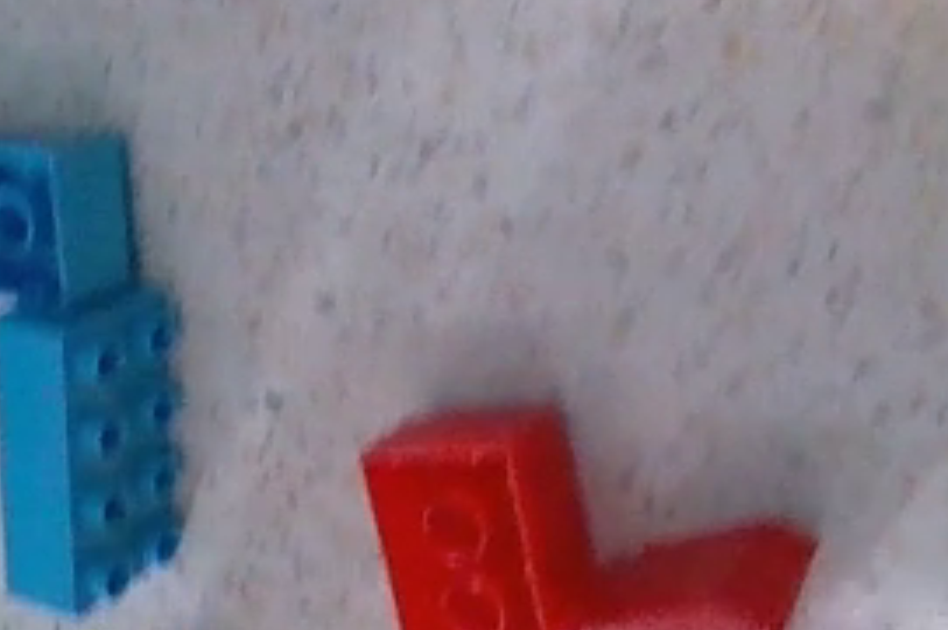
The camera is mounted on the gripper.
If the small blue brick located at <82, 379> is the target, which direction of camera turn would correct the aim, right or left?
left
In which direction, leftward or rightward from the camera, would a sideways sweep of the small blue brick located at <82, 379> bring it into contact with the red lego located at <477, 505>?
rightward
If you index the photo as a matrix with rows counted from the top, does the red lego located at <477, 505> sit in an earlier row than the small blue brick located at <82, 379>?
no
